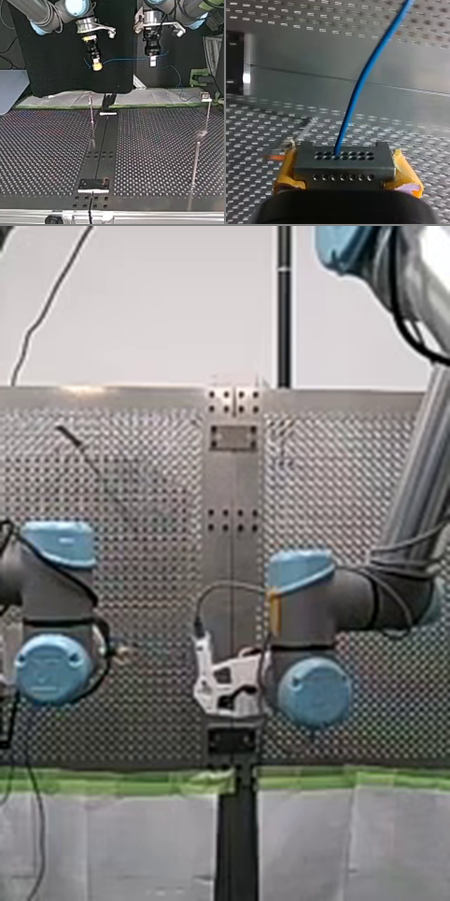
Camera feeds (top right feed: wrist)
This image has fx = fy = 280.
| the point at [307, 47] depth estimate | 440 mm |
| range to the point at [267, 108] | 468 mm |
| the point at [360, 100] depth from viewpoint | 449 mm |
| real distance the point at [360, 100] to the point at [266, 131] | 166 mm |
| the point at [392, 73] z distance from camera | 435 mm |
